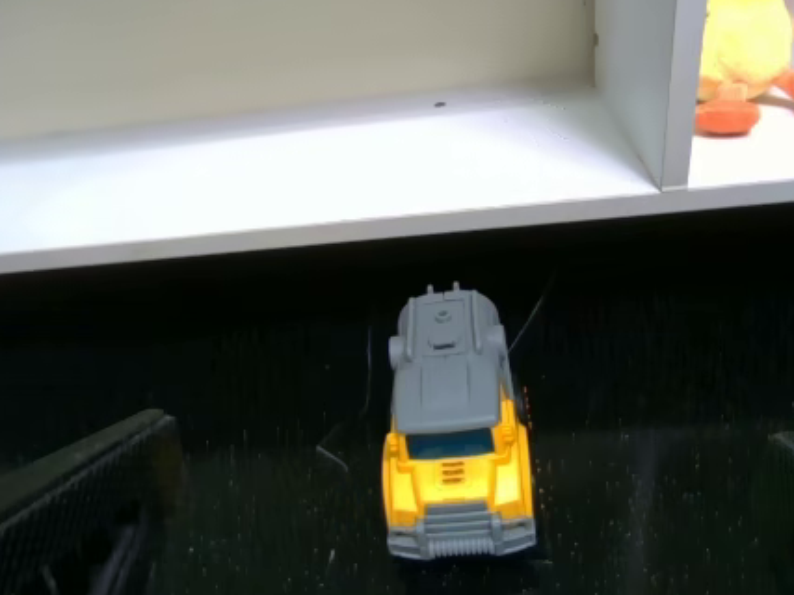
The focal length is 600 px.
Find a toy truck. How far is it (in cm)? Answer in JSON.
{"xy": [456, 443], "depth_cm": 21.9}
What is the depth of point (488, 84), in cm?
45.0
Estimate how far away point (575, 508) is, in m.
0.254
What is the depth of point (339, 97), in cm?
45.9
